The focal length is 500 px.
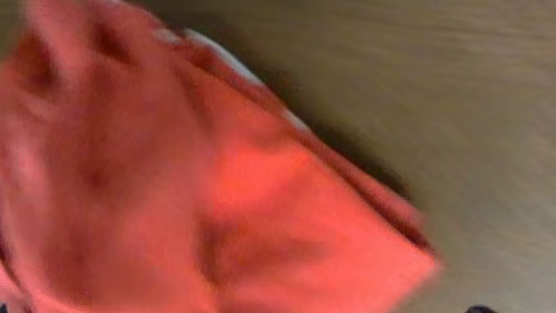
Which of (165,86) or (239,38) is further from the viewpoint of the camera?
(239,38)

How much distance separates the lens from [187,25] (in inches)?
9.63

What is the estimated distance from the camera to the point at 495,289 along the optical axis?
20.4 cm

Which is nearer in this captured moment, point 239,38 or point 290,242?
point 290,242

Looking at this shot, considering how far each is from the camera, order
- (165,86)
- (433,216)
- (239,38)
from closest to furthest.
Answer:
1. (165,86)
2. (433,216)
3. (239,38)

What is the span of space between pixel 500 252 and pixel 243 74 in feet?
0.419

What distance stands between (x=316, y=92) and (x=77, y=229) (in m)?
0.117

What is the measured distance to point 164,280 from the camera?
0.178m

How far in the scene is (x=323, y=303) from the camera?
0.197m

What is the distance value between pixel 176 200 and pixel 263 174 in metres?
0.034

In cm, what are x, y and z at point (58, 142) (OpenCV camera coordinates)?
(-8.0, -0.5, 17.4)

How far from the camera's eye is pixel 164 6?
9.79 inches

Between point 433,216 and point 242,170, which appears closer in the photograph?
point 242,170

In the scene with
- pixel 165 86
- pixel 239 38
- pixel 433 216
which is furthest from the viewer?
pixel 239 38

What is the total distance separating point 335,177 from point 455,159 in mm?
53

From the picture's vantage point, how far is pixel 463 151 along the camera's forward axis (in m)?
0.205

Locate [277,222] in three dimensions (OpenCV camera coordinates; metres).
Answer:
(-0.001, 0.025, 0.193)

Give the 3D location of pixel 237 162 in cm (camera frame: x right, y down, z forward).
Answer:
(-1.6, 0.2, 18.9)

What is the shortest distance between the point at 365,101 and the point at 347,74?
1.4cm

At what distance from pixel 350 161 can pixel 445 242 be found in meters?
0.050

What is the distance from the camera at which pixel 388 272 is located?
0.193 meters

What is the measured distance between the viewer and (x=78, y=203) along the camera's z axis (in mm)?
173

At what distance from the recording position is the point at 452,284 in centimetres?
20.9
